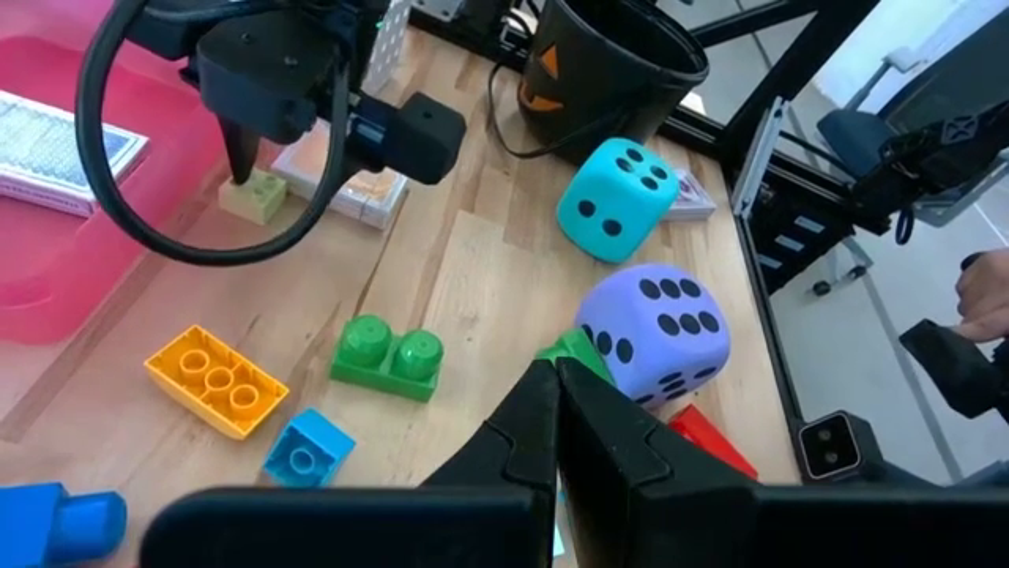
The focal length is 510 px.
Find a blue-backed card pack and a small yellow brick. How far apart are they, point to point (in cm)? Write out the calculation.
Blue-backed card pack: at (43, 180), depth ≈ 29.3 cm
Small yellow brick: at (249, 199), depth ≈ 35.2 cm
Difference in the image plane ≈ 9.1 cm
Depth difference = 35.2 − 29.3 = 5.9 cm
Total distance = √(difference in the image plane² + depth difference²) = √(9.1² + 5.9²) = 10.8 cm
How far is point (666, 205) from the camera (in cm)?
42.7
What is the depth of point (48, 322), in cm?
25.5
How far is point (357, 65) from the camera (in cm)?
28.1
